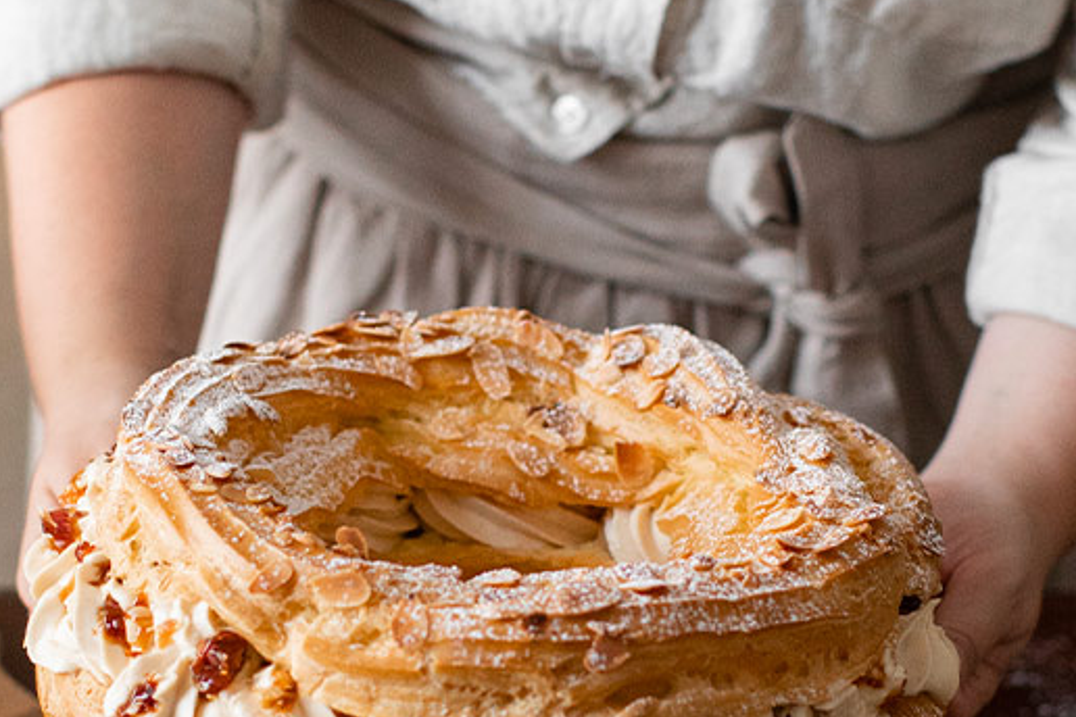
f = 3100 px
Input: For the paris-brest pastry located at (501, 603) and the linen apron located at (687, 259), whose distance to the camera is larger?
Options: the paris-brest pastry | the linen apron
Output: the linen apron
